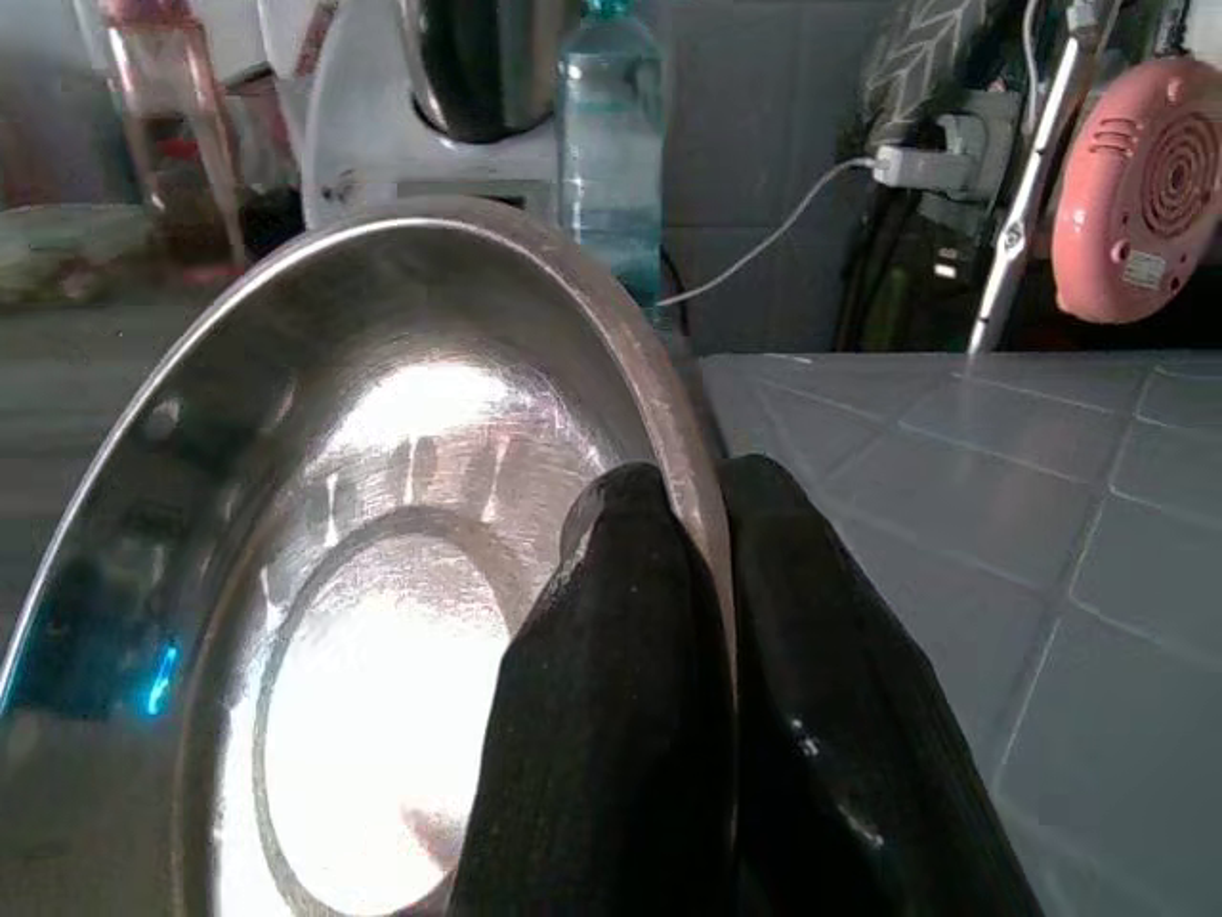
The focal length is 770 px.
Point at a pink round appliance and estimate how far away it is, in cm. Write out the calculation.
Pixel: (1140, 191)
Edges: (1135, 65), (1135, 321)
Span in the image = 321 - 65 = 256 px
True span ≈ 14.8 cm
Distance = focal length × true span / span in the image = 770 × 14.8 / 256 = 44.5 cm
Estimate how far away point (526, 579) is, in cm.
13.2
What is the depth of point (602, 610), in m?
0.07
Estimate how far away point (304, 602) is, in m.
0.17
